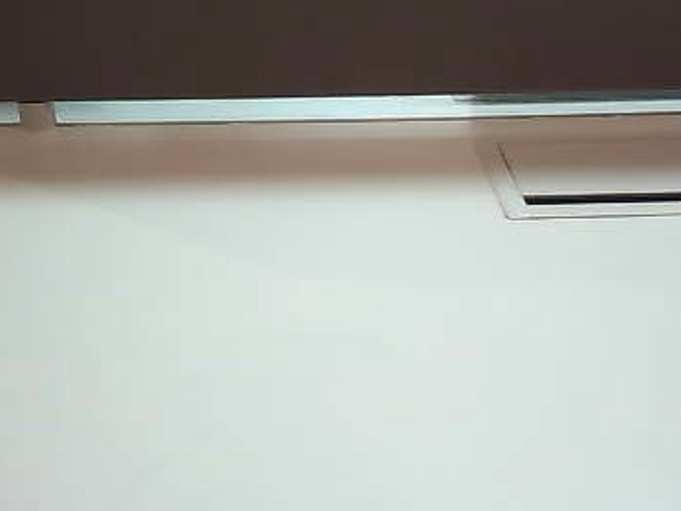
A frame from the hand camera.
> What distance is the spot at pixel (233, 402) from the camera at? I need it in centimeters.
About 36.3 centimeters.
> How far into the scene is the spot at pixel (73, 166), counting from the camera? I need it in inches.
22.5 inches, roughly.
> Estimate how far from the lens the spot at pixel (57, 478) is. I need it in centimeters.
The depth is 32.7 centimeters.
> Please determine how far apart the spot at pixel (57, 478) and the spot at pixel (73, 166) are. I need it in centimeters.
Straight line: 29.1 centimeters.
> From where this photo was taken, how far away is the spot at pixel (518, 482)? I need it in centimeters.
Roughly 32.2 centimeters.
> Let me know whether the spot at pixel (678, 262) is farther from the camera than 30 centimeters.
Yes.
